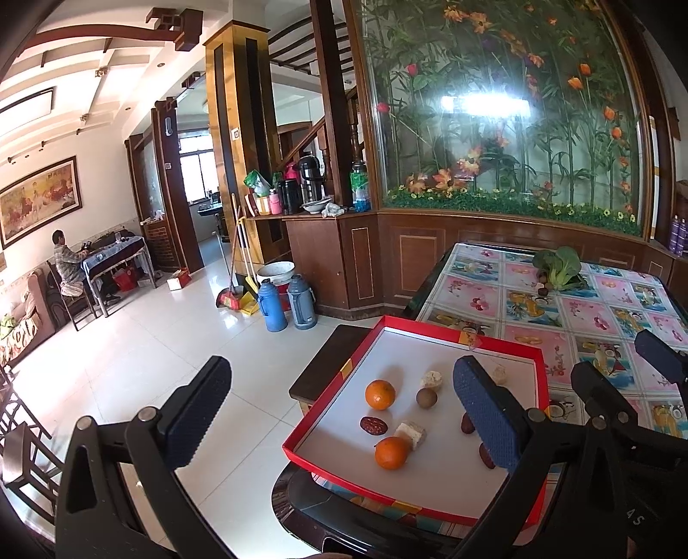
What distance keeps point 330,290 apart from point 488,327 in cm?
135.5

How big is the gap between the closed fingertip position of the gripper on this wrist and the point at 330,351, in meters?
0.680

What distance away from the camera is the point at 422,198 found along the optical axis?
136.7 cm

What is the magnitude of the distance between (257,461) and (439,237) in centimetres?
139.5

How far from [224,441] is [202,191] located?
13.484 feet

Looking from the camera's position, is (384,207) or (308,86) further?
(308,86)

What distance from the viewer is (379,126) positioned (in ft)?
4.323

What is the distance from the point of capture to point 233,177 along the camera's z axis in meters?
1.814

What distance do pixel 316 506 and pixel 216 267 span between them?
3.386 m

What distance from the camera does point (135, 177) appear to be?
121.13 inches

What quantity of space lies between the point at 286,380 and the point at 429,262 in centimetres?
101.7

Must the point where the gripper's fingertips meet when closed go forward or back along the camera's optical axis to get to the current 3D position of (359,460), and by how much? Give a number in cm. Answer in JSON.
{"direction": "forward", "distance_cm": 8.4}

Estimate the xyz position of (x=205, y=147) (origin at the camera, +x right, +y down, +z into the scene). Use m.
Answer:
(-2.427, -2.437, 3.834)

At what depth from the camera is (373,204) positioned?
1481 millimetres

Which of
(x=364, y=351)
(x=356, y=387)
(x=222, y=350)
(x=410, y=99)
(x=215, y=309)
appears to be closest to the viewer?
(x=356, y=387)

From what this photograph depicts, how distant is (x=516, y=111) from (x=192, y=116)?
472.1 centimetres

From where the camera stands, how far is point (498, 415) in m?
0.065

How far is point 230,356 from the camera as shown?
4.991 feet

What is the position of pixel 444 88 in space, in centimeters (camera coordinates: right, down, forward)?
(54.6, -102.8, 103.6)

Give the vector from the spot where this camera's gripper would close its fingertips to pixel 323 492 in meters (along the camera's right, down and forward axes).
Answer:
(-0.016, 0.158, 0.056)

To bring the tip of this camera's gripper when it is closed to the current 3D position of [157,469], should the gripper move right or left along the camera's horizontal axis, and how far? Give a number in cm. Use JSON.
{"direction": "left", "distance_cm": 4.4}

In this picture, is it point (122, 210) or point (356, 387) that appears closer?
point (356, 387)

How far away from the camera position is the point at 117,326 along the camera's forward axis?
76.66 inches

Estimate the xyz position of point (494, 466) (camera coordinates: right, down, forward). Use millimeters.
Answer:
(145, 174, 174)

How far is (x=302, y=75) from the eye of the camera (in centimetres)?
330.5

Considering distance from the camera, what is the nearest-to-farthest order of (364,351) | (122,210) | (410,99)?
(364,351)
(410,99)
(122,210)

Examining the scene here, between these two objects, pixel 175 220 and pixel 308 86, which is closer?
pixel 175 220
